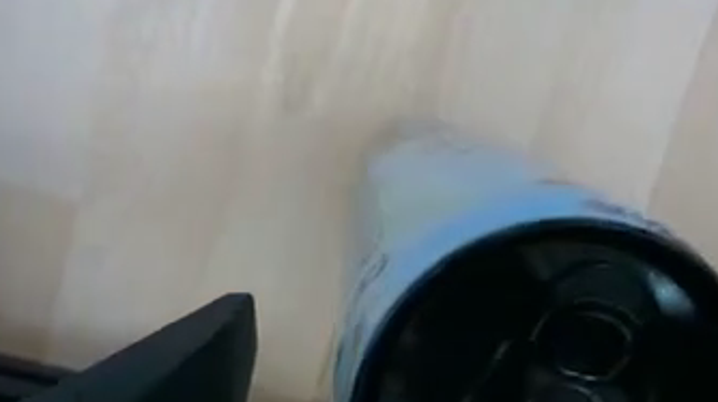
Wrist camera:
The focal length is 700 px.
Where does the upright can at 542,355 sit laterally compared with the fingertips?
0.7 cm right
